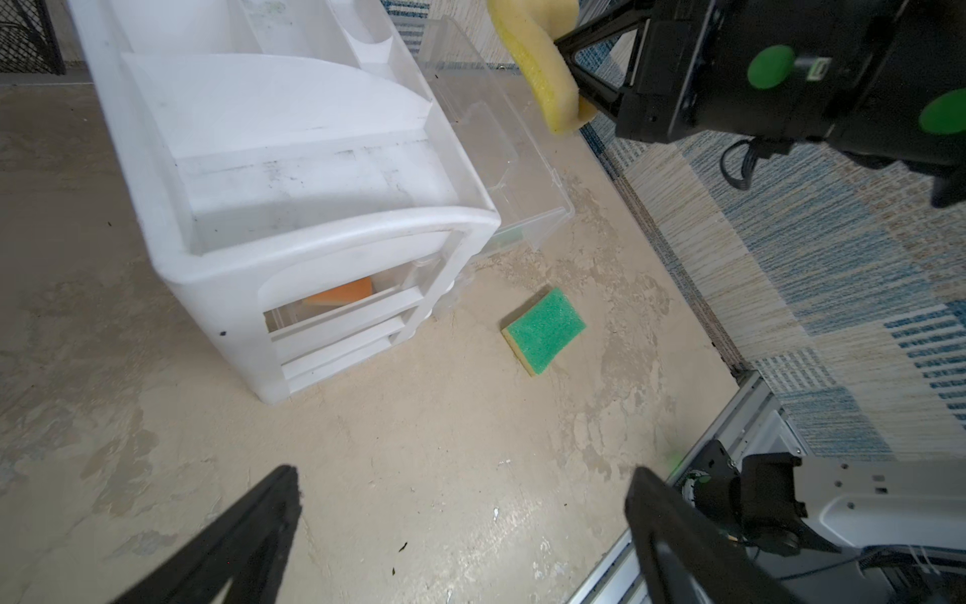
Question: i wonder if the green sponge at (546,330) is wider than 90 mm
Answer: No

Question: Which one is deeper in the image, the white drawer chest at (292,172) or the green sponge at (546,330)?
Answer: The green sponge

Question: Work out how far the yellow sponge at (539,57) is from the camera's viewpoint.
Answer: Approx. 212 mm

